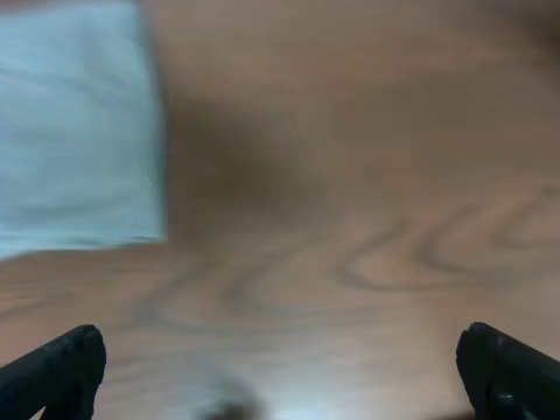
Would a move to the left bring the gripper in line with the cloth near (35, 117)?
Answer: Yep.
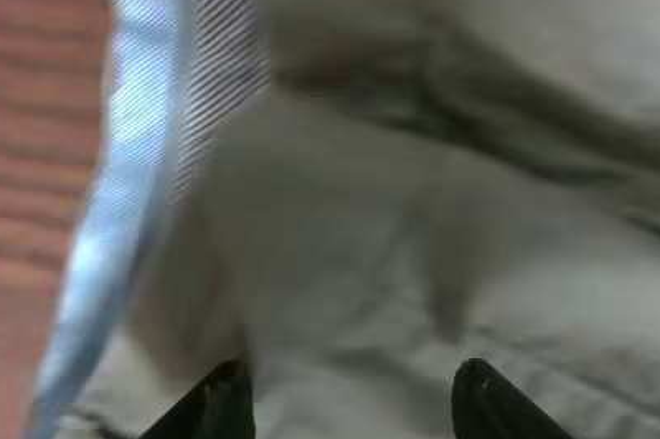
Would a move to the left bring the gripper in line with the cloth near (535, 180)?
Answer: Nope.
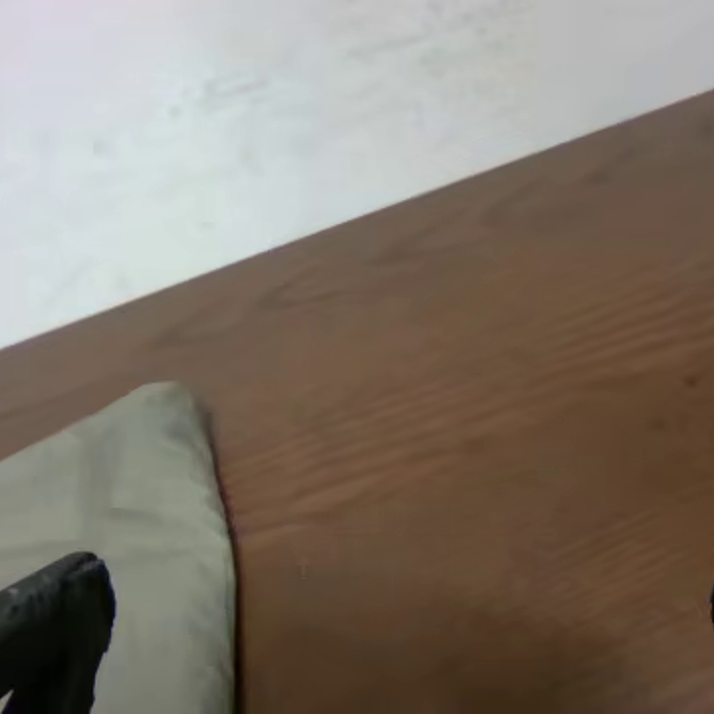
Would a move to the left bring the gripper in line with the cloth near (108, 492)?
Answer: Yep.
